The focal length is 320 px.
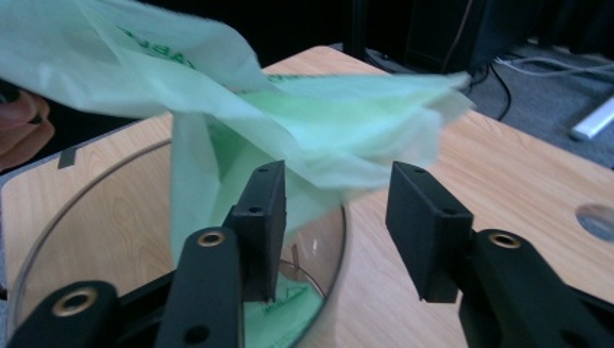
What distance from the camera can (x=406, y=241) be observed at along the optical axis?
0.287 feet

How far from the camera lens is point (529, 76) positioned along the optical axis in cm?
163.9

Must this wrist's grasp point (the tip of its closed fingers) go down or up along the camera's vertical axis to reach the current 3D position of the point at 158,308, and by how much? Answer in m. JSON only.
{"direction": "down", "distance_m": 0.021}

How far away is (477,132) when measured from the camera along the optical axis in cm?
43.5

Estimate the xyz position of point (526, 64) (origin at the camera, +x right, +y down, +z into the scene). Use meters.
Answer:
(1.206, -0.599, 1.713)

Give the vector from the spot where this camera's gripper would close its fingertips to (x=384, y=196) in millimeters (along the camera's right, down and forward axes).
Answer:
(83, 20, 258)

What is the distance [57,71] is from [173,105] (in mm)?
48

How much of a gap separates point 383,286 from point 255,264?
25.1cm

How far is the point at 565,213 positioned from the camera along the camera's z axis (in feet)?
1.088

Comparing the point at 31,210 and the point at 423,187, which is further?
the point at 31,210

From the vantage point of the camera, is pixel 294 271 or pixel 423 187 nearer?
pixel 423 187

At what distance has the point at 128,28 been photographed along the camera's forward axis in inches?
4.26

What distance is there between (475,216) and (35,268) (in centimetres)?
36.6

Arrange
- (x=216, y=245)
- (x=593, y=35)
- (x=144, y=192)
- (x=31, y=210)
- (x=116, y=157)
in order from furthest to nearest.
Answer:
(x=593, y=35)
(x=116, y=157)
(x=31, y=210)
(x=144, y=192)
(x=216, y=245)

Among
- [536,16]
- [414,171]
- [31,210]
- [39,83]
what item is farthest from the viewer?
[536,16]

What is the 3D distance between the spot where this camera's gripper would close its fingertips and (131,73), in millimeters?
84

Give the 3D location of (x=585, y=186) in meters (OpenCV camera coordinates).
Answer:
(0.317, 0.014, 0.355)

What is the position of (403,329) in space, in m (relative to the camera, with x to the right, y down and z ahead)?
(0.082, 0.132, 0.265)

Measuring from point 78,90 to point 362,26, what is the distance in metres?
1.538

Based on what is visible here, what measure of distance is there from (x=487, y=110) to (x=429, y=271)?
1.644 meters

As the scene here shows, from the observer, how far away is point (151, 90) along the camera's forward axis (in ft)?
0.380

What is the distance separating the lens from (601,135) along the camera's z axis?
127.8cm

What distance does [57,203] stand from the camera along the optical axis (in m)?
0.409

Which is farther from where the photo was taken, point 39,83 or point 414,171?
point 39,83

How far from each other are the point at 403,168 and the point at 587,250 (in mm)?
327

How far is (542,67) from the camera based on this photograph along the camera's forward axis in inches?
66.31

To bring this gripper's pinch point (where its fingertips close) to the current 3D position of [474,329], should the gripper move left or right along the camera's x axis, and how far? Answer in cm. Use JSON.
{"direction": "right", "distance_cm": 2.5}
